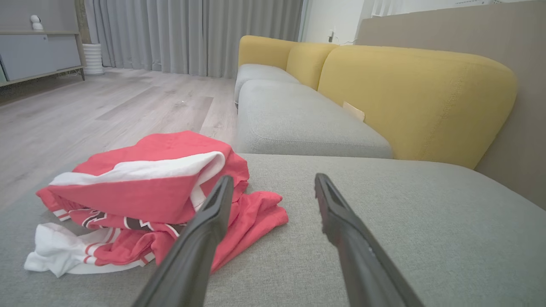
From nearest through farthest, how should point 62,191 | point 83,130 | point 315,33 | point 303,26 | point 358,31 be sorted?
point 62,191
point 83,130
point 358,31
point 315,33
point 303,26

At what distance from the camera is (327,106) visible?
104.6 centimetres

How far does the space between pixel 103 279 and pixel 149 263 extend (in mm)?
43

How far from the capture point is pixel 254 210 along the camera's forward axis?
0.270 meters

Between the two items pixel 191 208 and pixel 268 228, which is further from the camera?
pixel 268 228

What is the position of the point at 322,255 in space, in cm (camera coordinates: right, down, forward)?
(6.0, 11.4, 25.6)

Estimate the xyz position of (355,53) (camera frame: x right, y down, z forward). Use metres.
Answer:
(0.476, -0.634, 1.199)

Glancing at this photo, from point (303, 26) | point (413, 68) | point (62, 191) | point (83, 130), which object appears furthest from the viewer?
point (303, 26)

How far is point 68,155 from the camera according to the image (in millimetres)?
1019

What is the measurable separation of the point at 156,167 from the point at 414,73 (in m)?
0.917

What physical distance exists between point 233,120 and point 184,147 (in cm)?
153.2

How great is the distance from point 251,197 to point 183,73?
3697mm

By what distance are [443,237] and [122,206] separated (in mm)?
423

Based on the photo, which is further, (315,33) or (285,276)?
(315,33)

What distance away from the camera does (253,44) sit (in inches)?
101.78

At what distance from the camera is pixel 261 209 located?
280 mm

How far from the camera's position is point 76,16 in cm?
232.7

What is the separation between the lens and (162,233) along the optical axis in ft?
0.653

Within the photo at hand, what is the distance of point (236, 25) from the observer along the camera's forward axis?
3.190m

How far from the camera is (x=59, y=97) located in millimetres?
1713

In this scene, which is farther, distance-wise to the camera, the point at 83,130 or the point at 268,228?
the point at 83,130

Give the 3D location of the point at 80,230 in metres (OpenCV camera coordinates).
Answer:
(-0.234, 0.083, 0.243)

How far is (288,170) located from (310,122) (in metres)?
0.411
